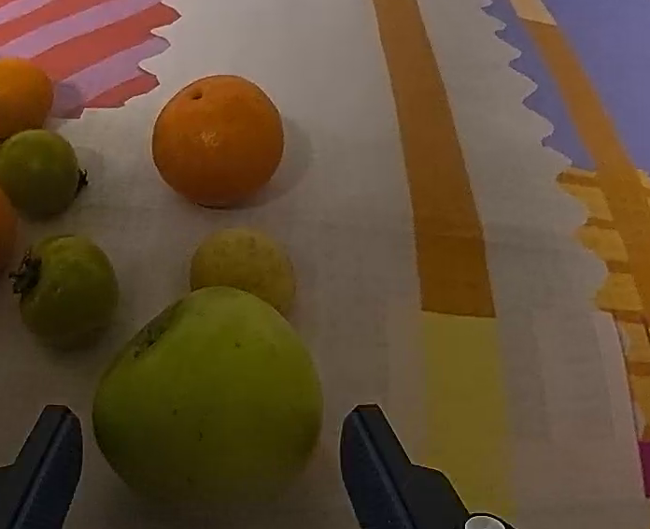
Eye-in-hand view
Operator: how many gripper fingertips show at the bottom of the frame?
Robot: Two
Operator: Let me know the depth of the big green apple at column 207, row 394. (Unit: cm) A rough figure will do.
Robot: around 10 centimeters
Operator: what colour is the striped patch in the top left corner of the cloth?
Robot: Red and light purple
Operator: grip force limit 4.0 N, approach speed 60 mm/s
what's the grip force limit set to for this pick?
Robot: The grip force limit is 4.0 N.
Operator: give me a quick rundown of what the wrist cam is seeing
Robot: Several round fruits, some green and some orange, sit on a patterned cloth, with dark gripper fingertips at the bottom edge.
Operator: From the camera, how far is the point at column 269, row 357 (cm)? A rough figure will do.
Robot: around 11 centimeters
Operator: From this vantage point, how far off is the point at column 291, row 126 (cm)? A rough figure will do.
Robot: around 21 centimeters
